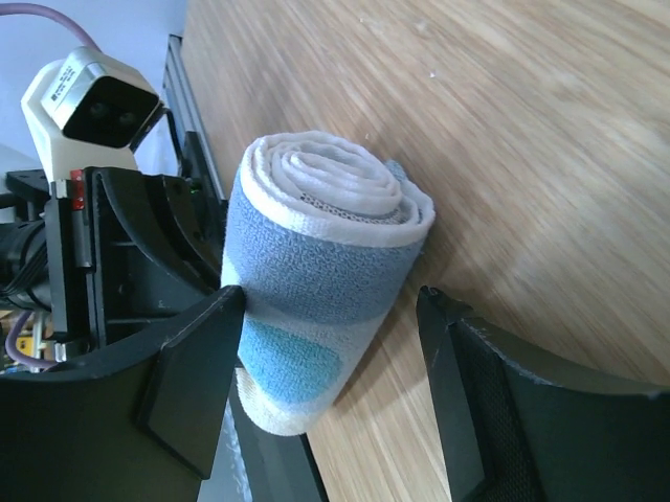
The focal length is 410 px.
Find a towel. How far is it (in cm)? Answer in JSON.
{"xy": [329, 224], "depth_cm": 11.9}
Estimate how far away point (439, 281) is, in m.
0.148
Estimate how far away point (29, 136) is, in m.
0.579
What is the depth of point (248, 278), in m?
0.140
